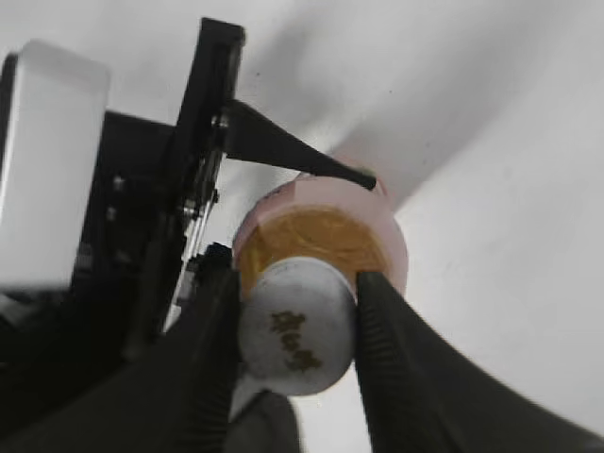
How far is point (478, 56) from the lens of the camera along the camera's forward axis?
286 millimetres

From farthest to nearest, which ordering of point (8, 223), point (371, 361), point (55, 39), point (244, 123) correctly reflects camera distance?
point (55, 39), point (244, 123), point (8, 223), point (371, 361)

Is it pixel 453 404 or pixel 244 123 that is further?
pixel 244 123

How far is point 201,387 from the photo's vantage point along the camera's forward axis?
0.07 m

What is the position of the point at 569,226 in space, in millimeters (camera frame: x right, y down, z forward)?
(165, 10, 291)

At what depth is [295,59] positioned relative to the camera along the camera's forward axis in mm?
309

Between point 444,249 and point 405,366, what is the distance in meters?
0.24

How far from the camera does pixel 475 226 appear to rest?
30.3cm

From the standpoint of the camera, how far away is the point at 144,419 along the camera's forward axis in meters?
0.06

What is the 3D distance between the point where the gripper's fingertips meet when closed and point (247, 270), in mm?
24

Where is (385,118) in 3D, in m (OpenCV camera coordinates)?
(0.053, -0.059, 0.303)

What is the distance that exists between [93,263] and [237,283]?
105 millimetres

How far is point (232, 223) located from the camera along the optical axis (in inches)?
13.17

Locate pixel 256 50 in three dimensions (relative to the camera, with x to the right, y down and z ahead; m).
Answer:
(-0.032, -0.107, 0.313)

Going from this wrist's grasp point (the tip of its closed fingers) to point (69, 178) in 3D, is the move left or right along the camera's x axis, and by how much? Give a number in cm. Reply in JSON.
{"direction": "left", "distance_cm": 6.0}

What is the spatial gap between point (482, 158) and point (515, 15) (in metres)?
0.09

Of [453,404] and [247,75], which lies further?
[247,75]

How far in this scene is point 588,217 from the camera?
28.8 centimetres

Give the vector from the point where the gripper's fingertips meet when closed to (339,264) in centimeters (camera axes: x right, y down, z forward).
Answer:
(1.1, -1.0, 0.9)

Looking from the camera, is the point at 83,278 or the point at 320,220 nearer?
the point at 320,220

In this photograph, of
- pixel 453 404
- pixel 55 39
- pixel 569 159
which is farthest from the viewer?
pixel 55 39

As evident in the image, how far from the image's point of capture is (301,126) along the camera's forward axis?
1.033 feet

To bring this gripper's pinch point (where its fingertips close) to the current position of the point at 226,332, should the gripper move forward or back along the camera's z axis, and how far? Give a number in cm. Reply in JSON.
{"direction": "back", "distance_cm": 2.5}

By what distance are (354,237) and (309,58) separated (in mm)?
203

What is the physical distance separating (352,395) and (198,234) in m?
0.19

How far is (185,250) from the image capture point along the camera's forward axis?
211 millimetres

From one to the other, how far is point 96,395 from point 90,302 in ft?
0.47
